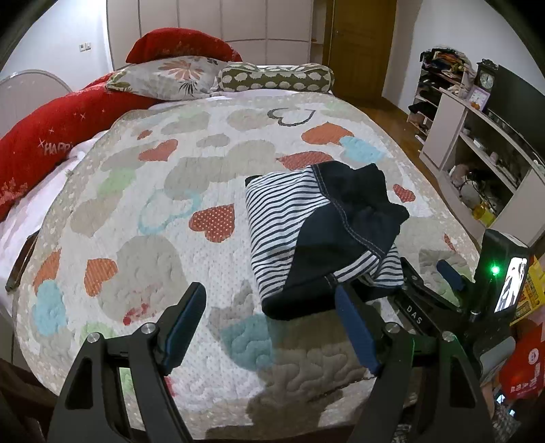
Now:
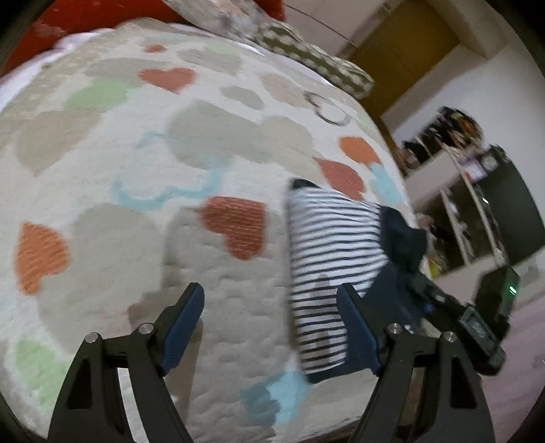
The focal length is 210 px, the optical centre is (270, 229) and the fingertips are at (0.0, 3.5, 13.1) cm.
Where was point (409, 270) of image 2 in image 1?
[369, 204]
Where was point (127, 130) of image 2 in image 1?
[139, 194]
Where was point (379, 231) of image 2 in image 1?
[312, 183]
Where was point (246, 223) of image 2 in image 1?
[220, 220]
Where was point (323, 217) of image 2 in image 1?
[259, 193]
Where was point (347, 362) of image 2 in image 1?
[288, 288]
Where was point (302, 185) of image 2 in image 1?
[250, 179]
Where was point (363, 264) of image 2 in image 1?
[294, 211]
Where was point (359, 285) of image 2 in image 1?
[291, 226]
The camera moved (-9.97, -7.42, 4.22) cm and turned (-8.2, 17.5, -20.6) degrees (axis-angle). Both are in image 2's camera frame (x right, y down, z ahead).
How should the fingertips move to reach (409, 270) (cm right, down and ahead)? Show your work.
Same point in image 1: (369, 204)
Lens distortion: too large to triangulate
Depth by eye ≈ 17.8 cm
Right of the camera ≈ 14.3 cm
Down from the camera ≈ 4.2 cm
From the fingertips = (right, down, depth) − fingertips = (14.3, 4.2, 17.8) − (0.0, 3.5, 13.1) = (14.3, 0.7, 4.7) cm
Is that point where the fingertips would close? no
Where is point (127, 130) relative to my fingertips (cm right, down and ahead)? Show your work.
Same point in image 1: (139, 194)
Lens distortion: large, but it has little effect on this depth
Corrected for the turn = (139, 194) rotated by (8.2, -17.5, 20.6) degrees = (51, 72)
Shift in x = 51 − 127 = -76 px
Pixels from centre = 51 − 270 = -219 px
Depth = (focal length × move right − pixels from centre × move ahead) ÷ shift = (210 × (-9.97) − (-219) × 4.22) ÷ (-76) = (-2093.7 − (-924.18)) ÷ (-76) = -1169.52 ÷ (-76) = 15.4 cm
Right of the camera ≈ -14.1 cm
Down from the camera ≈ -9.8 cm
From the fingertips = (right, down, depth) − fingertips = (-14.1, -9.8, 15.4) − (0.0, 3.5, 13.1) = (-14.1, -13.3, 2.3) cm
Is that point where the fingertips would close? no
